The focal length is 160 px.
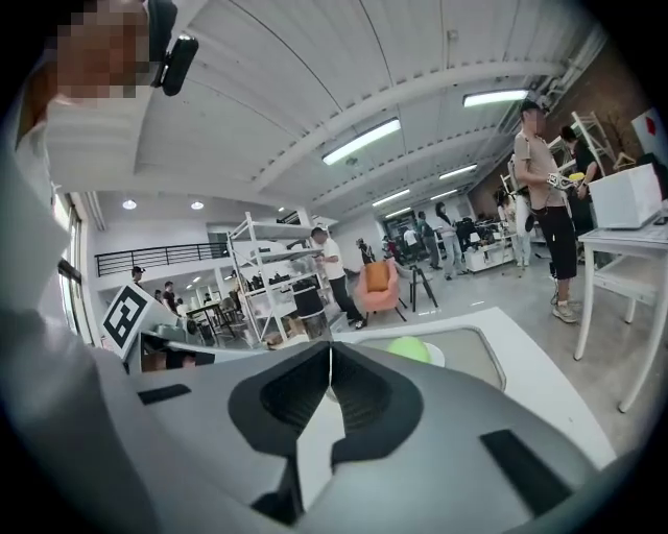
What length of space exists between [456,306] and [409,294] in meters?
1.02

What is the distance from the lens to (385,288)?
2318 millimetres

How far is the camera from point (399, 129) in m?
2.13

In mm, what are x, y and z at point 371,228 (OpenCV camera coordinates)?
(1199, -1086, 4726)

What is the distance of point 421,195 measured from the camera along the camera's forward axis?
4.73m

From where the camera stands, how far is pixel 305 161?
98.23 inches

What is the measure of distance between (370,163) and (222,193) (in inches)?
117.87

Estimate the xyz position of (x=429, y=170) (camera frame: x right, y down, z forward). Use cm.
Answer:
(291.3, -280.5, 386.9)

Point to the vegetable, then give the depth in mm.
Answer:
(408,347), 277 mm

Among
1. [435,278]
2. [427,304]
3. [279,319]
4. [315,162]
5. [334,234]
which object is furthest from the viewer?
[334,234]

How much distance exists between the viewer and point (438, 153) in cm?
299.9

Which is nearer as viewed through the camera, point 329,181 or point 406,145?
point 406,145

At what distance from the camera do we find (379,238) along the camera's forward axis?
181.20 inches

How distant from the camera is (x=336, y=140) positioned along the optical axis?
2.16 meters

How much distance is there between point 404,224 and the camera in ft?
15.64

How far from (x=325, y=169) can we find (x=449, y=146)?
283.2 centimetres

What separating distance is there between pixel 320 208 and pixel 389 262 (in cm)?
308.1

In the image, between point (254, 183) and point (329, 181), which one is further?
point (329, 181)
